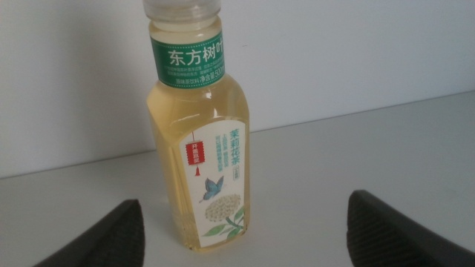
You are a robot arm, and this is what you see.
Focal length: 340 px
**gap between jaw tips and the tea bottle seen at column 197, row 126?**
About 0.089 m.

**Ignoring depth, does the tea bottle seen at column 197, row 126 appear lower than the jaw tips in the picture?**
No.

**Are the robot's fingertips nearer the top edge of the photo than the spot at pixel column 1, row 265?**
Yes.

